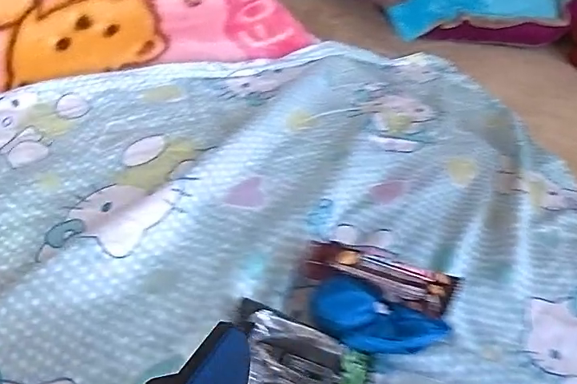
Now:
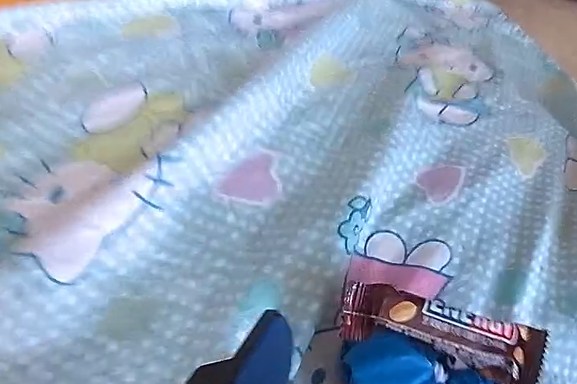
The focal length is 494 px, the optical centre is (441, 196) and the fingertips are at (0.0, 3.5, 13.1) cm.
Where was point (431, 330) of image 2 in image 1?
[367, 269]
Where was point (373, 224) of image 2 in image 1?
[335, 220]
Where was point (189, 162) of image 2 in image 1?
[202, 182]
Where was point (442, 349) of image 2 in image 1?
[376, 284]
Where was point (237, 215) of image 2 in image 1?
[237, 216]
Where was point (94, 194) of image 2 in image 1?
[133, 205]
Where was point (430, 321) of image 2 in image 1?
[367, 264]
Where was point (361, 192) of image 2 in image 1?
[325, 196]
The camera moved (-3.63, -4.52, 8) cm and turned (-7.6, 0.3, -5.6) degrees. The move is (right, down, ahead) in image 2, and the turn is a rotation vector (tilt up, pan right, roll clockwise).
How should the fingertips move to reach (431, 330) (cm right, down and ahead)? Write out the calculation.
In image 1: (367, 269)
Lens distortion: small
Corrected for the turn = (367, 269) rotated by (7.6, -0.3, 5.6) degrees = (362, 195)
Parallax in y = 195 - 330 = -135 px
Pixels from centre = 195 - 196 = -1 px
Depth = (focal length * move down - pixels from centre * move ahead) / parallax = (494 * (-4.52) - (-1) * 8) / (-135) = (-2232.88 - (-8)) / (-135) = -2224.88 / (-135) = 16.5 cm
Right of the camera ~ -0.4 cm
Down from the camera ~ 4.6 cm
Offset = (right, down, depth) - fingertips = (-0.4, 4.6, 16.5) - (0.0, 3.5, 13.1) = (-0.4, 1.1, 3.4) cm
Between the fingers? no
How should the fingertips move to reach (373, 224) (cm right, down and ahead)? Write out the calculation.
In image 1: (335, 220)
Lens distortion: small
Corrected for the turn = (335, 220) rotated by (7.6, -0.3, 5.6) degrees = (333, 144)
Parallax in y = 144 - 224 = -80 px
Pixels from centre = 144 - 196 = -52 px
Depth = (focal length * move down - pixels from centre * move ahead) / parallax = (494 * (-4.52) - (-52) * 8) / (-80) = (-2232.88 - (-416)) / (-80) = -1816.88 / (-80) = 22.7 cm
Right of the camera = (x - centre x) * depth / focal length = (373 - 441) * 22.7 / 494 = -3.1 cm
Down from the camera = (y - centre y) * depth / focal length = (224 - 196) * 22.7 / 494 = 1.3 cm
Offset = (right, down, depth) - fingertips = (-3.1, 1.3, 22.7) - (0.0, 3.5, 13.1) = (-3.1, -2.2, 9.6) cm
Between the fingers? no
